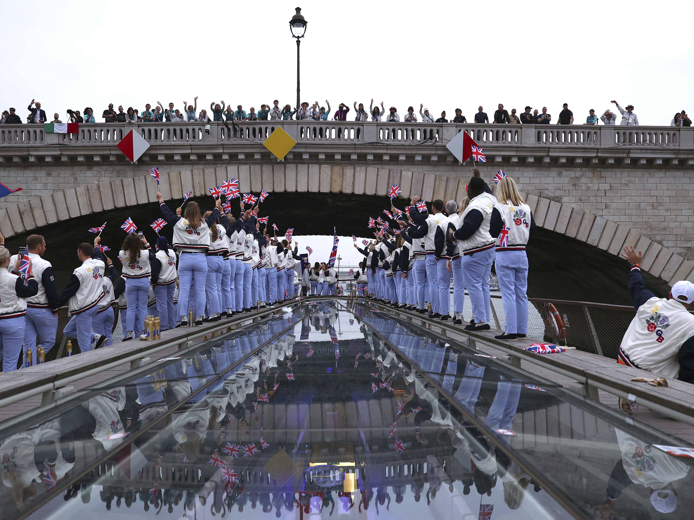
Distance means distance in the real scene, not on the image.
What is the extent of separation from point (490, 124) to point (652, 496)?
20077mm

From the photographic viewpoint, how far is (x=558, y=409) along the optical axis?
3734 mm

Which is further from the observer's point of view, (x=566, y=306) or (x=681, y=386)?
(x=566, y=306)

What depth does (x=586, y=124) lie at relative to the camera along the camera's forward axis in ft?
68.5

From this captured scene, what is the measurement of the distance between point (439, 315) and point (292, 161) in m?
11.9

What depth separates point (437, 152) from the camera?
21126 millimetres

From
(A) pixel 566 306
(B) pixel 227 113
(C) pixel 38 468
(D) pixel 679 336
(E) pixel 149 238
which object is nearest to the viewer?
(C) pixel 38 468

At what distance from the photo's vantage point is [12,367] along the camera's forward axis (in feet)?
22.1

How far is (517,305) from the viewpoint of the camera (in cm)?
771

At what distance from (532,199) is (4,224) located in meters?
19.2

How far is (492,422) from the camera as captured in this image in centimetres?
345

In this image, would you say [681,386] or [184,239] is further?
[184,239]

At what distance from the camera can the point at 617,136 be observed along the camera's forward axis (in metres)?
21.0

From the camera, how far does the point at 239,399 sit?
4.15 m

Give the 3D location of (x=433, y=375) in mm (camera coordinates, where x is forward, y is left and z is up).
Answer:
(5081, -756, -1013)

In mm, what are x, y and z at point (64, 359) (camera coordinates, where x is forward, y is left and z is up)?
(5471, 2695, -951)

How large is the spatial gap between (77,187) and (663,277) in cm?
2126

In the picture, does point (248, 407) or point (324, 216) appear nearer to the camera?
point (248, 407)

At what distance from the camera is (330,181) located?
2194 centimetres

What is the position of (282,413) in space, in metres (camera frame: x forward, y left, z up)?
(3.72, 0.41, -0.99)

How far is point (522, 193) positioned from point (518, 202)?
14.5m

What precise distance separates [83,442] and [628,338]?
482 cm

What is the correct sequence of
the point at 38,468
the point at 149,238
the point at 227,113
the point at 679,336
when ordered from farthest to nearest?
the point at 149,238 > the point at 227,113 > the point at 679,336 > the point at 38,468
